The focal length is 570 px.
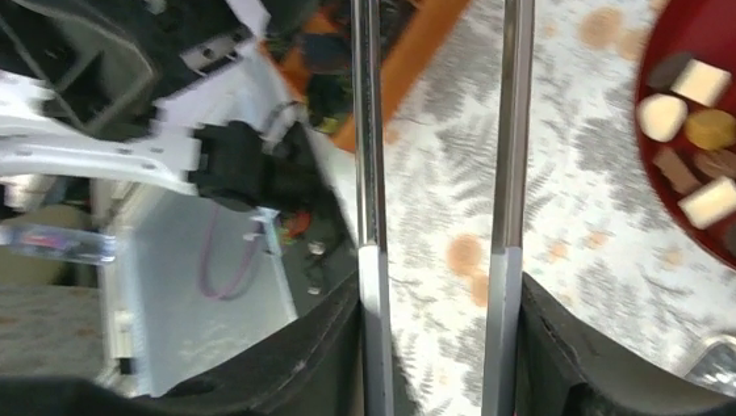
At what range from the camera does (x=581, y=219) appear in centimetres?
45.0

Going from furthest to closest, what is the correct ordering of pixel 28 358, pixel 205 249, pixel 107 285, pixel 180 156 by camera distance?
1. pixel 28 358
2. pixel 107 285
3. pixel 205 249
4. pixel 180 156

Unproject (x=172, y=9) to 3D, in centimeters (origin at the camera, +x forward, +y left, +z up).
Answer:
(31.7, 10.2, 10.5)

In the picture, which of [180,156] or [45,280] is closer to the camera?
[180,156]

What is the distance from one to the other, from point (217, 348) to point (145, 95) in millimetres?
589

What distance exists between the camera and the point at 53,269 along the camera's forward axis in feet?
8.219

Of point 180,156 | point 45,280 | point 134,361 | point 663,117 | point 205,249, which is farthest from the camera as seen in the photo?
point 45,280

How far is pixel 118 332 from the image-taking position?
1.011 metres

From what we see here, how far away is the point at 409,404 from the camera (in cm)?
53.8

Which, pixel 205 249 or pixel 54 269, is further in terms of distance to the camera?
pixel 54 269

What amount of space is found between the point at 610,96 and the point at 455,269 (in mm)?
209

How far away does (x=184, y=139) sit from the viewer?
0.613 m

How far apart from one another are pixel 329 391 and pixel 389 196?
1.743 ft

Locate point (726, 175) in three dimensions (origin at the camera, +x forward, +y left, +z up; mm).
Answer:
(359, -245, 23)

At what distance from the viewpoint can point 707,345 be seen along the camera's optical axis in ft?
1.183

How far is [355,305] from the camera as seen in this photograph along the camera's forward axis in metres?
0.119

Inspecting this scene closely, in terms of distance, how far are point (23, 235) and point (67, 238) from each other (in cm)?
7.0

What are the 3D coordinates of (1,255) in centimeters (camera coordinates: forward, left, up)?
(241.6, 141.6, -18.6)

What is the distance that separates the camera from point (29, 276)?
2.411 meters

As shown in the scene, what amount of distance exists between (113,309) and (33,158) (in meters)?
0.534

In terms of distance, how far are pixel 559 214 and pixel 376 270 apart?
1.242 ft

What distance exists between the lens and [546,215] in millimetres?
474

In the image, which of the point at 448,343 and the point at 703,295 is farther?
the point at 448,343
